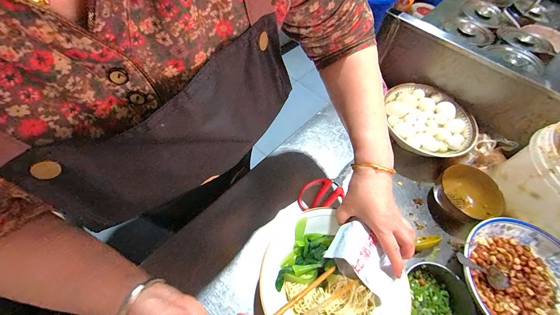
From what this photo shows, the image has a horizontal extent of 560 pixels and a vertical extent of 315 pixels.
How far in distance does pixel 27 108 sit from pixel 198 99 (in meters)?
0.105

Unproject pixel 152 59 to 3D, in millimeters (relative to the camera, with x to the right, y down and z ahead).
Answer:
(-92, -71, 179)

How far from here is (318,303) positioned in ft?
1.201

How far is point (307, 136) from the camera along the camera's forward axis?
0.600 m

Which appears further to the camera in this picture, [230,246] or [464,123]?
[464,123]

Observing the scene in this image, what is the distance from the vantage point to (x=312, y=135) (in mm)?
604

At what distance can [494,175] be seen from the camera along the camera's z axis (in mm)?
505

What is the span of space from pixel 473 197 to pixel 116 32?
2.108 feet

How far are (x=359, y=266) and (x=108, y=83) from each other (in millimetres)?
333

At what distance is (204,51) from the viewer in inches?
7.58

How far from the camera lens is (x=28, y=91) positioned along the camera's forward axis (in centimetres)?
15.5

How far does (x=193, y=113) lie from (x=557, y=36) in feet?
3.087

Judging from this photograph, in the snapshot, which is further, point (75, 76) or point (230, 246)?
point (230, 246)

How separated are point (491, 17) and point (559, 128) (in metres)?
0.374

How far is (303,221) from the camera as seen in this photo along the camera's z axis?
1.371ft

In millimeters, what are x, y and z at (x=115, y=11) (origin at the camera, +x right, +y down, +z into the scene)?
(-103, -91, 154)

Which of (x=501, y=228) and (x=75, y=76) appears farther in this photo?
(x=501, y=228)

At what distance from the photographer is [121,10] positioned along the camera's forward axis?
155 millimetres

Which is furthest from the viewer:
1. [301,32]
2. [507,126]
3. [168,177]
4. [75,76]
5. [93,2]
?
[507,126]

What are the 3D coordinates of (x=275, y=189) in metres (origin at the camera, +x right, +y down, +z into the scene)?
(-0.011, 0.074, 0.562)

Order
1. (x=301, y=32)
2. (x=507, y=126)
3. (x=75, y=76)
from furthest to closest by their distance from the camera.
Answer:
(x=507, y=126) → (x=301, y=32) → (x=75, y=76)

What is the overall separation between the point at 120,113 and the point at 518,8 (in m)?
1.020

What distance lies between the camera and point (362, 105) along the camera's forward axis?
328mm
